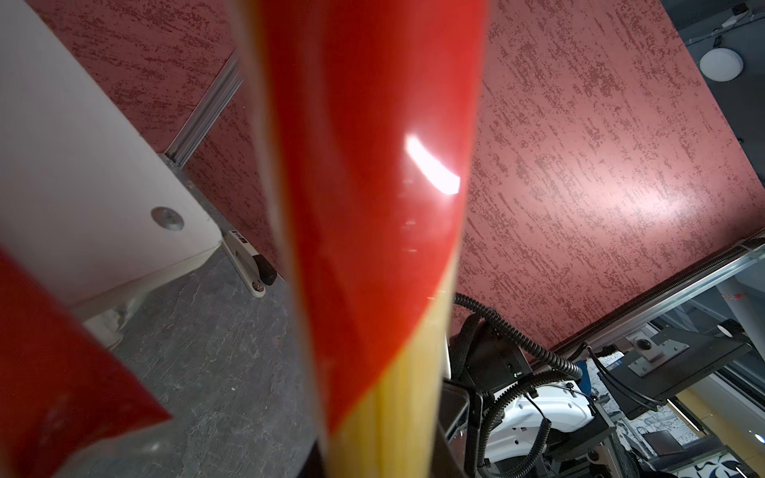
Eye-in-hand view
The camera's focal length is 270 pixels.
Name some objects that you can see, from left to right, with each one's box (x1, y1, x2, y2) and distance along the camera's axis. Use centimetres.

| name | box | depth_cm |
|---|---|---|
| red partition panel | [27, 0, 234, 152] | 45.7 |
| red partition panel | [457, 0, 765, 347] | 58.4 |

